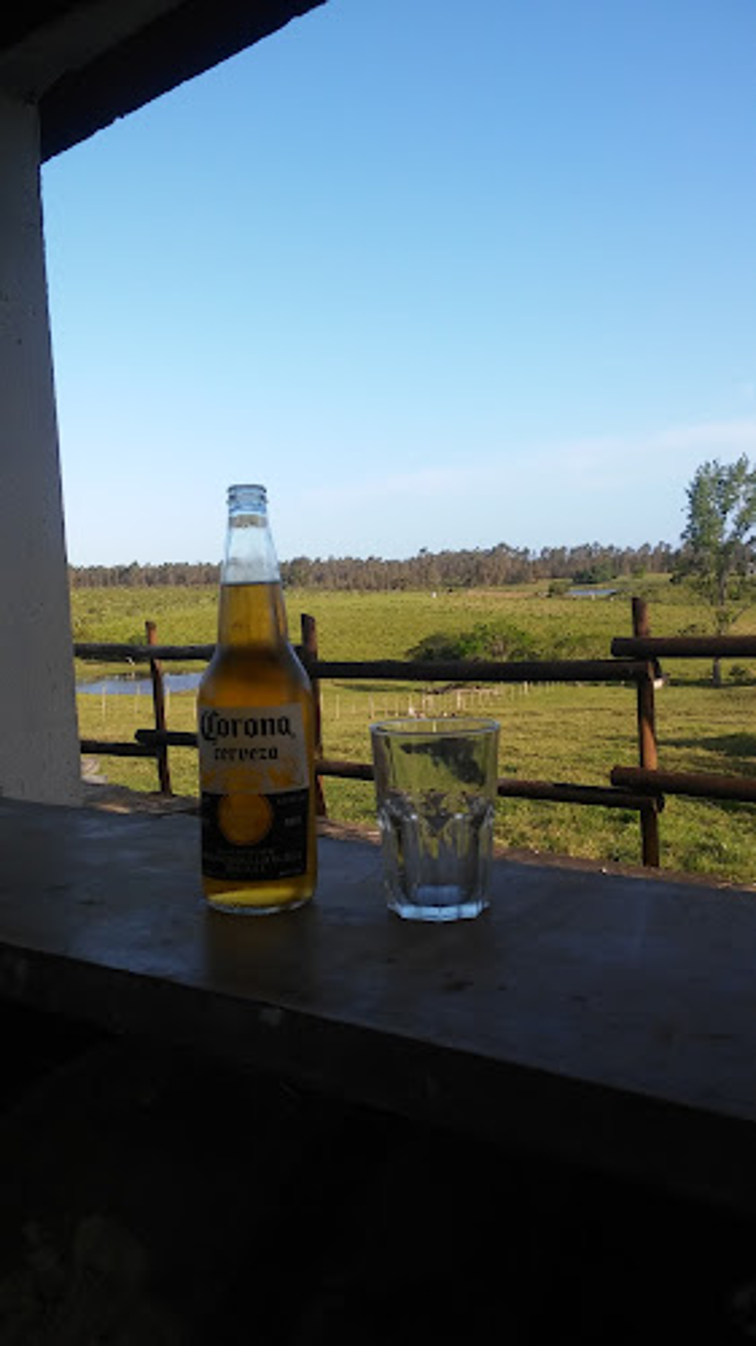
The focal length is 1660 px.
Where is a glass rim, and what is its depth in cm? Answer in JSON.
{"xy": [434, 725], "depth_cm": 114.2}
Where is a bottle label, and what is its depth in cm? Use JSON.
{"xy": [254, 792], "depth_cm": 108.8}
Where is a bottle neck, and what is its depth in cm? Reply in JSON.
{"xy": [251, 577], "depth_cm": 117.4}
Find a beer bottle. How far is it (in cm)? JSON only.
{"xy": [256, 730], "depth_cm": 109.1}
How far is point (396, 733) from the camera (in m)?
1.121
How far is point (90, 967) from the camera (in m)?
1.025
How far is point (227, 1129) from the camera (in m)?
1.124
